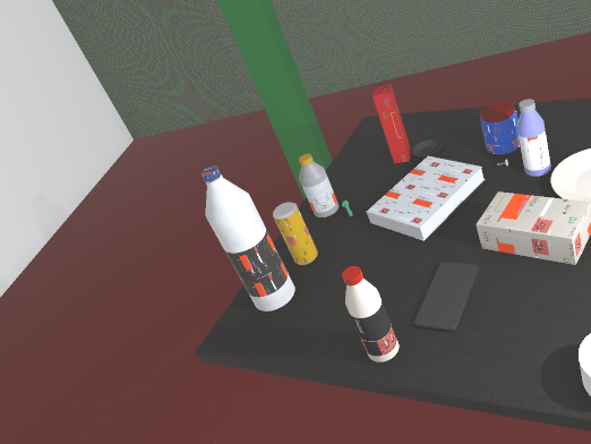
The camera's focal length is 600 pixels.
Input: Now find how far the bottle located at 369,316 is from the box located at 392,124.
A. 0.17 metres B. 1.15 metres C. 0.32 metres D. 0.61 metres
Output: D. 0.61 metres
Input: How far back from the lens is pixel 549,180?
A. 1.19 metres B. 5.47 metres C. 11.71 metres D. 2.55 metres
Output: A. 1.19 metres
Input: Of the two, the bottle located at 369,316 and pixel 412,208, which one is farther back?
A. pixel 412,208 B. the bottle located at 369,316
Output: A. pixel 412,208
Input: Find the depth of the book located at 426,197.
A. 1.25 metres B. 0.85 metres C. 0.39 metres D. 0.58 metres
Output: A. 1.25 metres
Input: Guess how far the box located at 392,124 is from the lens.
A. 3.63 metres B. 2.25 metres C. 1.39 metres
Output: C. 1.39 metres
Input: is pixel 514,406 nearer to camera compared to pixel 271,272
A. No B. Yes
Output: B. Yes
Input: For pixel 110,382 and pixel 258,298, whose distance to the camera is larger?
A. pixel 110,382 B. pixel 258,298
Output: A. pixel 110,382
